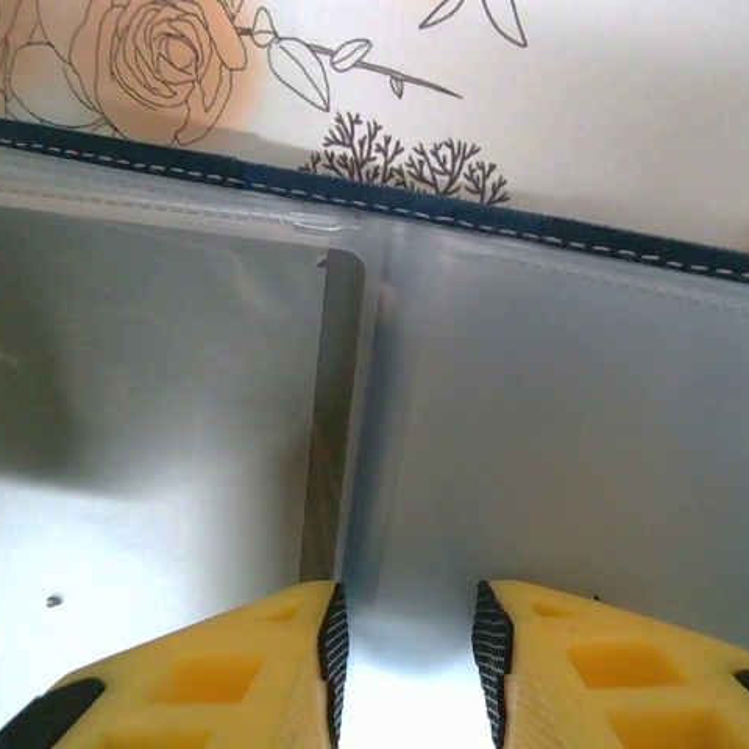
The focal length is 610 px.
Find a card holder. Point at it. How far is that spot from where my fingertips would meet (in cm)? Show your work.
Where the fingertips would meet: pixel (416, 606), depth ≈ 9.3 cm
Card holder: pixel (648, 425), depth ≈ 8.0 cm
Forward = object depth - fingertip depth = 8.0 - 9.3 = -1.3 cm
Right of the fingertips ≈ 3.0 cm
Down from the fingertips ≈ -2.9 cm
Straight-line distance = √(forward² + right² + down²) = √((-1.3)² + 3.0² + (-2.9)²) = 4.4 cm
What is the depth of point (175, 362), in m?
0.089
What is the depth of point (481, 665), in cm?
9.1
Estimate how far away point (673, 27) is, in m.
0.075
